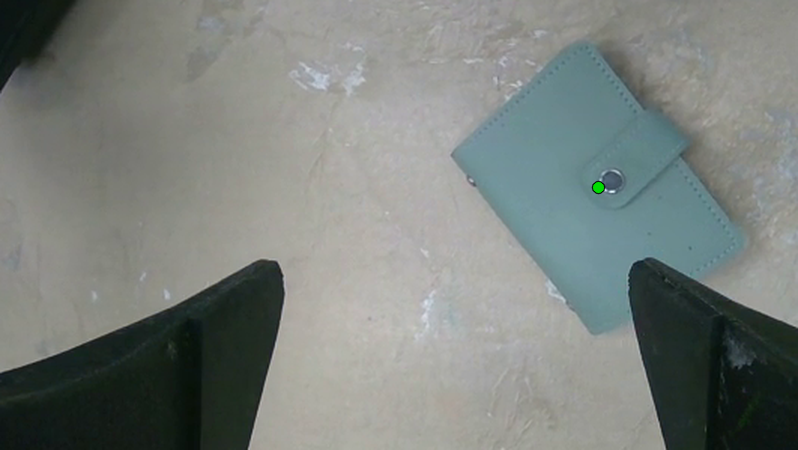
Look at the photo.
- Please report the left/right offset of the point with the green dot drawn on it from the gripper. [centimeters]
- right 5.8 cm
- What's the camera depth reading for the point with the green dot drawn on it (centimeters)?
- about 24.0 cm
